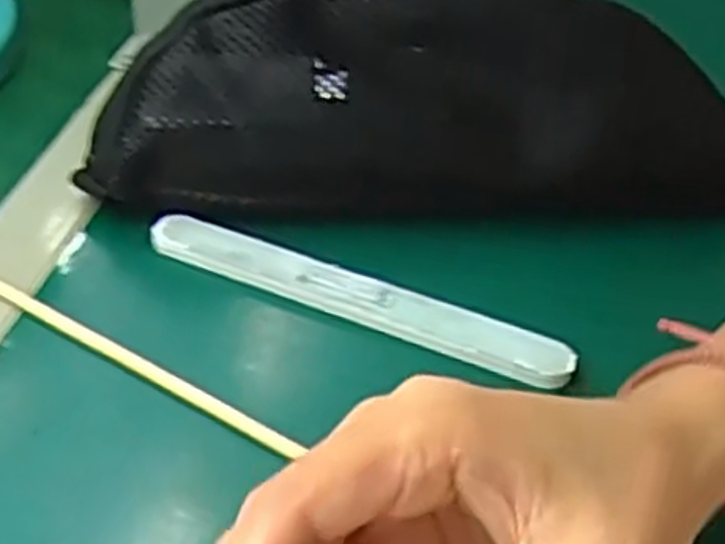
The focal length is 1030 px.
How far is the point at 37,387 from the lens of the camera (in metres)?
0.37

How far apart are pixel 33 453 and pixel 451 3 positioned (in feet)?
0.78

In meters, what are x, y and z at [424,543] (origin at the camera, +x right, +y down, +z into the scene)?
(0.015, 0.065, 0.250)

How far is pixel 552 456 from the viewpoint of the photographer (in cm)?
23.2

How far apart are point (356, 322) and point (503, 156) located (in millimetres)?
99

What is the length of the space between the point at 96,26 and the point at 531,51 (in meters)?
0.33

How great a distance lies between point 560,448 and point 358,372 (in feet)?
0.58

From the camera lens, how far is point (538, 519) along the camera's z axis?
227 mm

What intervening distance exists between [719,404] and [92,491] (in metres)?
0.20

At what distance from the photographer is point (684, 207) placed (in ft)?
1.49

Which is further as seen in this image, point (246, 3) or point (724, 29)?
point (724, 29)

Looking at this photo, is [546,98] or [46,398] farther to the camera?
[546,98]

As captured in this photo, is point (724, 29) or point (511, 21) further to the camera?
point (724, 29)

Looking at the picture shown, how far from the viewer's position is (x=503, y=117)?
17.13 inches

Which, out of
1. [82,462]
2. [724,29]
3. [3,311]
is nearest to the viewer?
[82,462]

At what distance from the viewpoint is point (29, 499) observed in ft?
1.10

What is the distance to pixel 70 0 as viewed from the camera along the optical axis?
24.92 inches

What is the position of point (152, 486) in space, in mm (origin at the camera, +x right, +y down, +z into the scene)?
(-70, 71, 335)

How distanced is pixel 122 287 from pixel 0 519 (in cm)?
13.3

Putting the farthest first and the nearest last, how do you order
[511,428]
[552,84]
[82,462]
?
1. [552,84]
2. [82,462]
3. [511,428]

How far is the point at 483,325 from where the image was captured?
1.275ft

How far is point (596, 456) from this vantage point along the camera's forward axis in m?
0.24

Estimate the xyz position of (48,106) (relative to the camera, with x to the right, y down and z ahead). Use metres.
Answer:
(-0.214, -0.113, 0.686)
